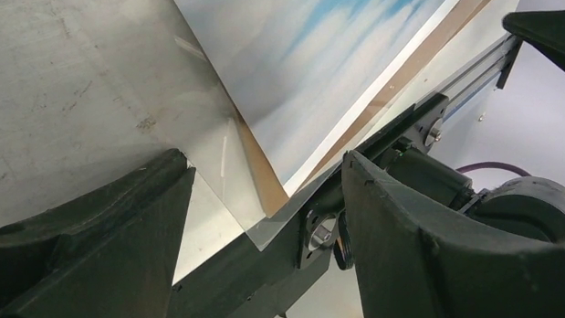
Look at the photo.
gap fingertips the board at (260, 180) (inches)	2
